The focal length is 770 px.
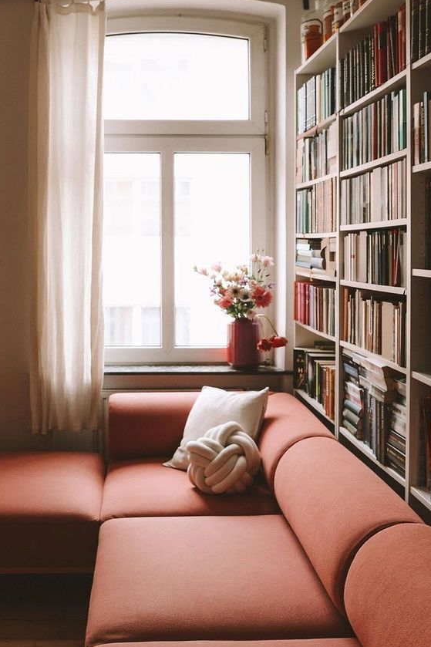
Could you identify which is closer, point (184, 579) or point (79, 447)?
point (184, 579)

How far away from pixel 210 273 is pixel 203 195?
0.49 meters

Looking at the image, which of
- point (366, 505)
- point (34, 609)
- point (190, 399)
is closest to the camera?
point (366, 505)

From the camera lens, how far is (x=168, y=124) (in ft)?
13.8

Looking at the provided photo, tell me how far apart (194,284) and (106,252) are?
51cm

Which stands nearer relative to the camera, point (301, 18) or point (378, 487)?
point (378, 487)

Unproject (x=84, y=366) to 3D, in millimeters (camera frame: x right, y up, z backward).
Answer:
(-654, -216, -3868)

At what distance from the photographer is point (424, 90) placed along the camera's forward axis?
228 cm

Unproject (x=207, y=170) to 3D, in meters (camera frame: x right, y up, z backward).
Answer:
(-0.05, 0.84, -4.28)

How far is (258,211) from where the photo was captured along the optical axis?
4.30m

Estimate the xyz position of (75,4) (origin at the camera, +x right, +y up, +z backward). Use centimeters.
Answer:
(-68, 155, -382)

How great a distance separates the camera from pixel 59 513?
2.97 metres

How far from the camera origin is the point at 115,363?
4267 millimetres

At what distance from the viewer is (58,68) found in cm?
384

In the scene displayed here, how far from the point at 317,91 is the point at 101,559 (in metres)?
2.26

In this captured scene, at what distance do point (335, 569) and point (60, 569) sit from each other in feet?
4.71

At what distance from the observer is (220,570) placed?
2.31m

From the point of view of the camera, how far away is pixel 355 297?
3015 millimetres

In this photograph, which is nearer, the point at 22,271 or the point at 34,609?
the point at 34,609

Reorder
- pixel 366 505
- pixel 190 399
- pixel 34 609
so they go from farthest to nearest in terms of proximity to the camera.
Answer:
pixel 190 399
pixel 34 609
pixel 366 505

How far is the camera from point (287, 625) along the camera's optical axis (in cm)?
200

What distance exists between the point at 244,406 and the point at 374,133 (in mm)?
1269

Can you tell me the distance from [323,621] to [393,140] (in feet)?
4.87
